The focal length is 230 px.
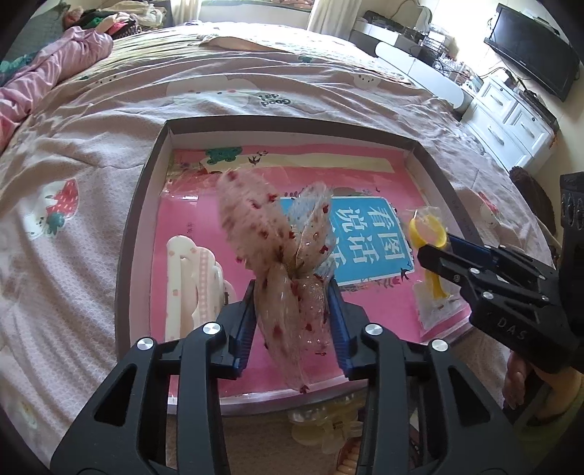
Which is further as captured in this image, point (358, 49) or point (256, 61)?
point (358, 49)

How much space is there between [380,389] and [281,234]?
2.98 inches

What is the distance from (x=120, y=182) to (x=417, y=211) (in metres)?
0.264

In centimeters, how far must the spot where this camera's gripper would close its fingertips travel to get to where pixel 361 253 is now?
7.3

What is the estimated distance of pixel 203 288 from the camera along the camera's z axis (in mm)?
109

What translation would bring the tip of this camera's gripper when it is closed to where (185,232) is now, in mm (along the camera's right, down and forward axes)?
(-78, -35, 23)

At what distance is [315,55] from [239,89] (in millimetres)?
445

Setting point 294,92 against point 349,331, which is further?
point 294,92

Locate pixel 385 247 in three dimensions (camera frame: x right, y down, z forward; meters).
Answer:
(0.081, 0.012, 0.184)

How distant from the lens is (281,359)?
92 mm

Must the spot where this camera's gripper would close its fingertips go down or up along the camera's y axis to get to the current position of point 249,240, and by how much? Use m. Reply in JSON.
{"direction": "up", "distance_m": 0.031}

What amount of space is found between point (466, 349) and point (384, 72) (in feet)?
2.928

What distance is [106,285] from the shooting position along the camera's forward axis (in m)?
0.114

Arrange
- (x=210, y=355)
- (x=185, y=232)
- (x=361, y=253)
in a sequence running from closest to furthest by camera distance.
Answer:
(x=210, y=355) < (x=185, y=232) < (x=361, y=253)

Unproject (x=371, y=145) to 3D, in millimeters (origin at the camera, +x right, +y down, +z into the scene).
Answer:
(97, -106, 247)

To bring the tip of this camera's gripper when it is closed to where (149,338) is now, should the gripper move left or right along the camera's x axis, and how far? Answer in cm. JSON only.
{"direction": "left", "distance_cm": 5.4}

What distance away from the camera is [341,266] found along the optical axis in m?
0.164

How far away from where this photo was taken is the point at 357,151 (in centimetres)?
24.6

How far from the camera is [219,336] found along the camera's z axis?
0.242 feet

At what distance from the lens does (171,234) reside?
0.494ft

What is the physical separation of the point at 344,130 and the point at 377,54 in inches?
85.98

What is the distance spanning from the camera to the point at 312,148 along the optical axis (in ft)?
0.762

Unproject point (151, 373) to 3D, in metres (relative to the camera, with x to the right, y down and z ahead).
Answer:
(-0.045, 0.045, 0.052)

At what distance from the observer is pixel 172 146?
0.190m

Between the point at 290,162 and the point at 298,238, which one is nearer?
the point at 298,238

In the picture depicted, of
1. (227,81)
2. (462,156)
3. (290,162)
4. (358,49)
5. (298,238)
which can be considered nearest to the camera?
(298,238)

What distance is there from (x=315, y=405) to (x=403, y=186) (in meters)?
0.242
